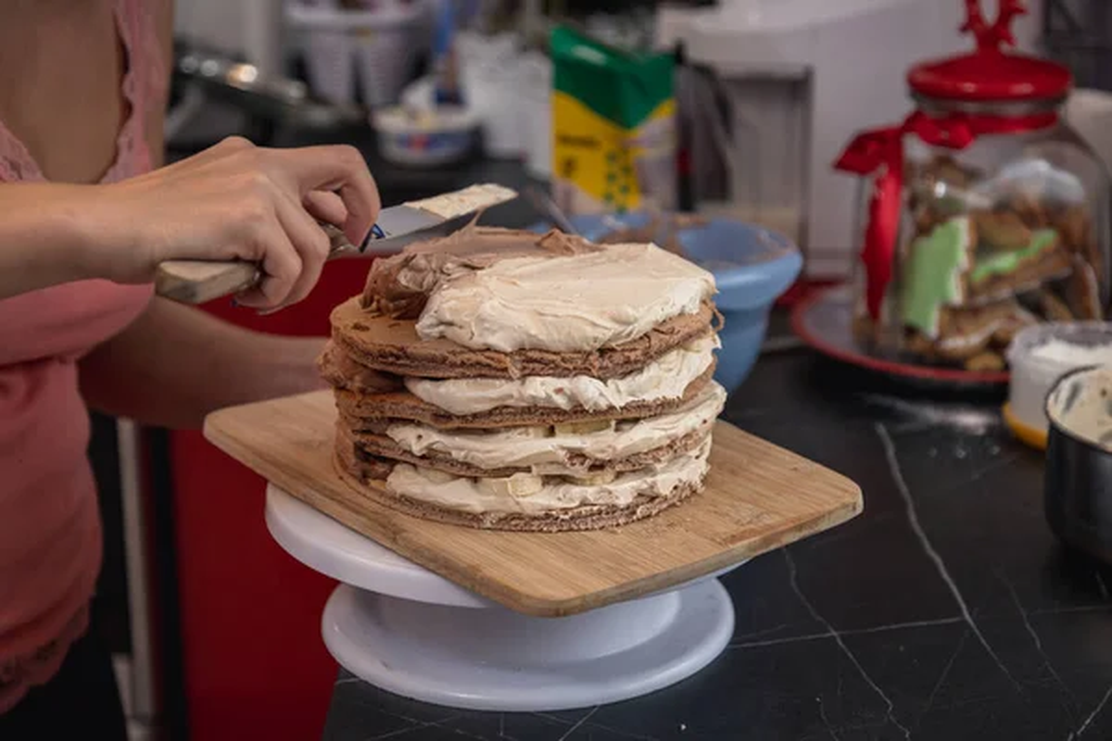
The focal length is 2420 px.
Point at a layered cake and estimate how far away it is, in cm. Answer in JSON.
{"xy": [525, 380], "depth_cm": 120.4}
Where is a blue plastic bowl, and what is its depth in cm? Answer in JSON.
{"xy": [734, 276], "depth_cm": 146.2}
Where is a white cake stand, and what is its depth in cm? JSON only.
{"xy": [486, 634], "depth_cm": 123.8}
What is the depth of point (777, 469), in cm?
128.3
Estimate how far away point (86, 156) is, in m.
1.439
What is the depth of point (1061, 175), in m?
1.620
